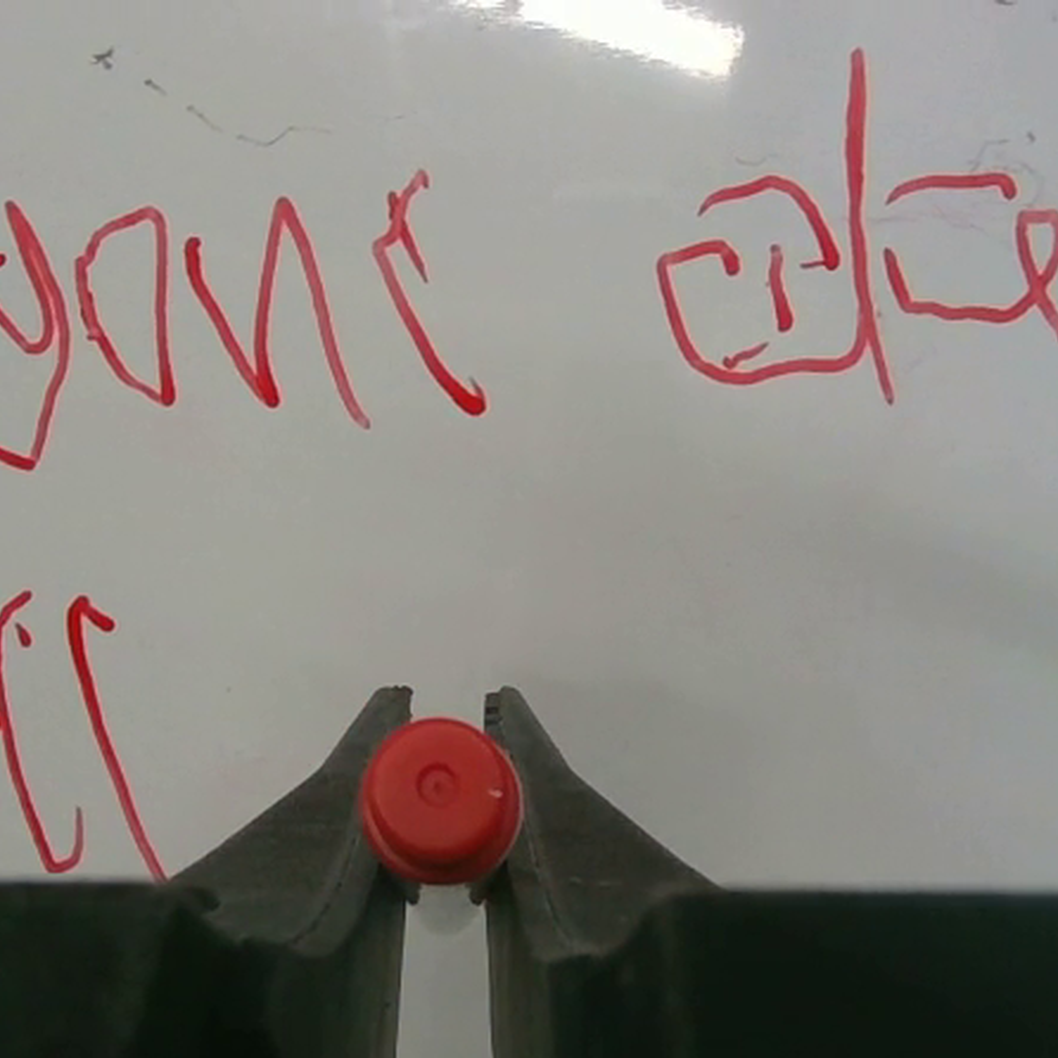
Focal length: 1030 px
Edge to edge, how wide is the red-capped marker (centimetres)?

1.5 cm.

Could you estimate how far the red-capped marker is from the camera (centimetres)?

9.6 cm.

